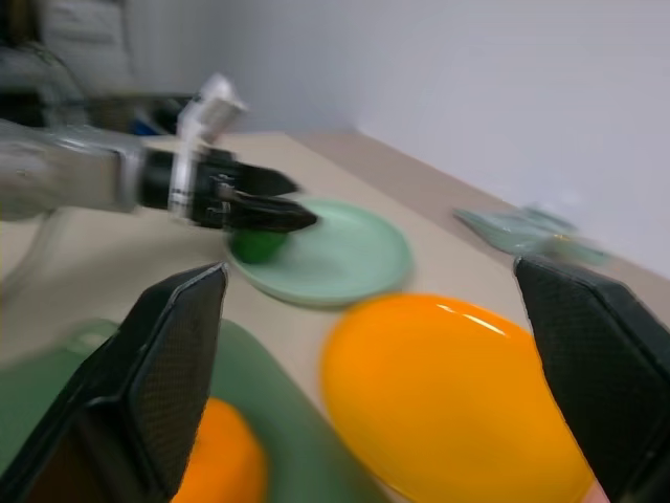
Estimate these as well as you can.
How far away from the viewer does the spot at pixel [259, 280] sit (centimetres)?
37.1
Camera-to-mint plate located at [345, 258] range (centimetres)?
45.3
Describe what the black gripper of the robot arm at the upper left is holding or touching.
It appears to be holding a rounded green object.
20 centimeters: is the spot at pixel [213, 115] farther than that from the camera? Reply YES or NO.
YES.
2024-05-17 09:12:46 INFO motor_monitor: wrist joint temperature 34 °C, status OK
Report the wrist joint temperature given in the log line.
34 °C
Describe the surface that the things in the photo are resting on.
They are on a pale beige tabletop next to a plain, light-coloured wall.
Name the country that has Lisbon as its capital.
Lisbon is the capital of Portugal.
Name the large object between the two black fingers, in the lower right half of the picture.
It is a shiny orange plate.
